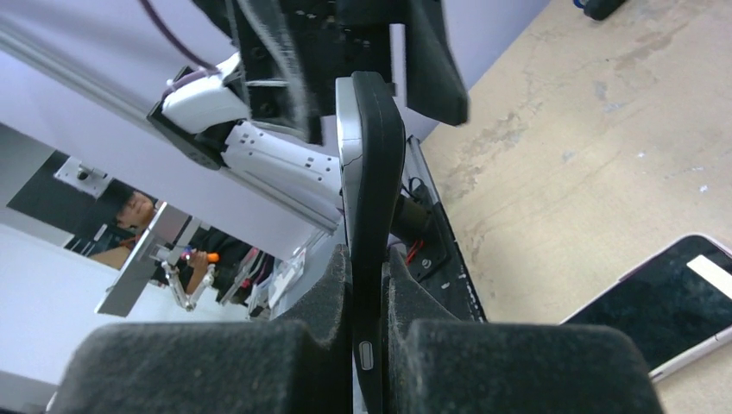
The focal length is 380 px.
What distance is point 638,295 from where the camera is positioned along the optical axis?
0.294 meters

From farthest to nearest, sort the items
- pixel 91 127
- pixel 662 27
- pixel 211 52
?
pixel 91 127 > pixel 211 52 > pixel 662 27

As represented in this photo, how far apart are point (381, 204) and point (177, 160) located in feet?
3.246

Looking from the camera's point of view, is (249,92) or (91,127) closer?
(249,92)

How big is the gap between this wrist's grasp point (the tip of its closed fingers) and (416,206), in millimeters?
444

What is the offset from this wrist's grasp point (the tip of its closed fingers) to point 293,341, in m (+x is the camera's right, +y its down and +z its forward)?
(-0.006, -0.003, -0.115)

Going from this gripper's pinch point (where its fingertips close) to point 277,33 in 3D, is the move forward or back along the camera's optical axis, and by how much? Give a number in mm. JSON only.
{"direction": "forward", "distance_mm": 25}

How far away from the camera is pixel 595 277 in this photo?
1.125 feet

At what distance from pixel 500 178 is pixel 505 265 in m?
0.140

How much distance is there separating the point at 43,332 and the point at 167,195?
2.523m

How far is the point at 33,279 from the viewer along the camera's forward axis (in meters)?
2.706

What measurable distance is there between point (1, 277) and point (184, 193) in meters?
2.669

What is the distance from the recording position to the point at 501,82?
64.6 centimetres

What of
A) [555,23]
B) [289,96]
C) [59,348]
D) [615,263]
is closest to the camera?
[289,96]

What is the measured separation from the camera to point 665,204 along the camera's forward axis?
32.3 centimetres

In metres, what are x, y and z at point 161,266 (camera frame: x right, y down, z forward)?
(-0.719, 0.183, 1.267)

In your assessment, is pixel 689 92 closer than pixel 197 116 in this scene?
Yes

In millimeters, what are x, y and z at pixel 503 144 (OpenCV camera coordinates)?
(194, -102, 557)

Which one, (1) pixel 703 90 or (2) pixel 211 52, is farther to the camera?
(2) pixel 211 52

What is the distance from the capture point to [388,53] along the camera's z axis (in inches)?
9.37

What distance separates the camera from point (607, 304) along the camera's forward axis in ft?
1.018

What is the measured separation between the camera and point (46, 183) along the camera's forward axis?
1044 mm

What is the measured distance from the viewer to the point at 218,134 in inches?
20.65

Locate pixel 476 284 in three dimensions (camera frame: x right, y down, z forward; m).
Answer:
(0.127, 0.088, 0.463)

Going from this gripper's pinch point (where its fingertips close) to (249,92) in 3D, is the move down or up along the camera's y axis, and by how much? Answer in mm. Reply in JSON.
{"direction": "up", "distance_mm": 83}

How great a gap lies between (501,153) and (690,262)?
306mm

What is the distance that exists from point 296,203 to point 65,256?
9.718ft
